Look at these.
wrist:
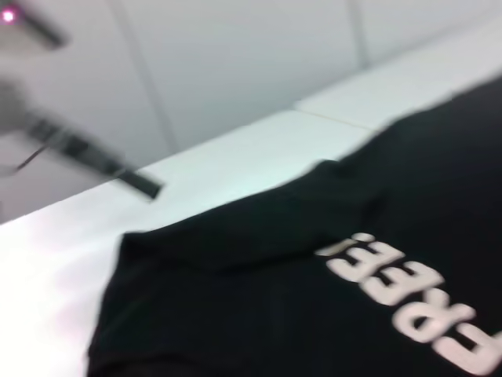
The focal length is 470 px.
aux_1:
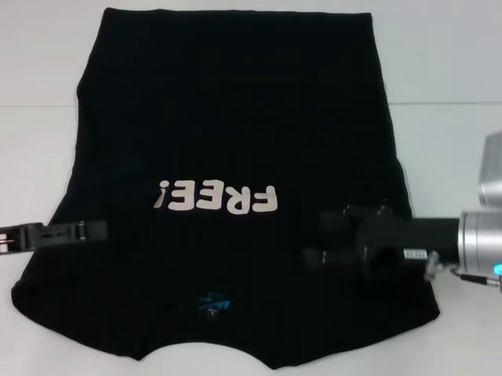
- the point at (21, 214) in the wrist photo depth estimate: 85cm.
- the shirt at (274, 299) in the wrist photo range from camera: 39cm.
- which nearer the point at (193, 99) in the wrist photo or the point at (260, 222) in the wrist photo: The point at (260, 222) in the wrist photo.
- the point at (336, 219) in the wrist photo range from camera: 47cm.
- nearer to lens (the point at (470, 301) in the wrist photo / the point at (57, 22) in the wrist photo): The point at (470, 301) in the wrist photo.
